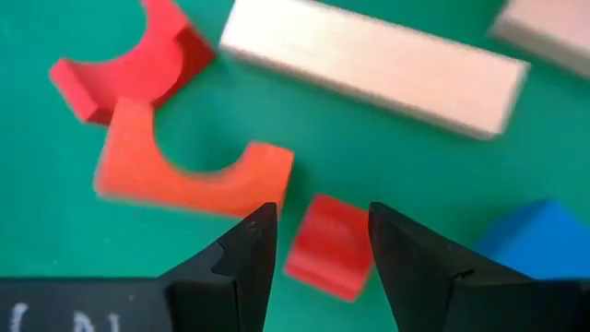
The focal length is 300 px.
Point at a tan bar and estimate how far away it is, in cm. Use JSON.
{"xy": [369, 65], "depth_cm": 12.2}
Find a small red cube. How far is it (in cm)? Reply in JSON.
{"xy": [327, 243], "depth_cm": 11.6}
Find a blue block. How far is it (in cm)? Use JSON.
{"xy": [535, 234], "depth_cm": 10.1}
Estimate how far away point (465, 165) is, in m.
0.12
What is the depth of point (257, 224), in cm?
8.6
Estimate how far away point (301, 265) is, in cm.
11.7
